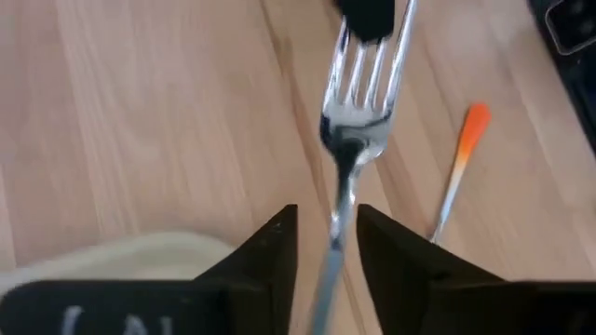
Q1. Could you estimate how far the fork is from the fingertips of the gripper in millimetres?
A1. I'd put it at 36 millimetres.

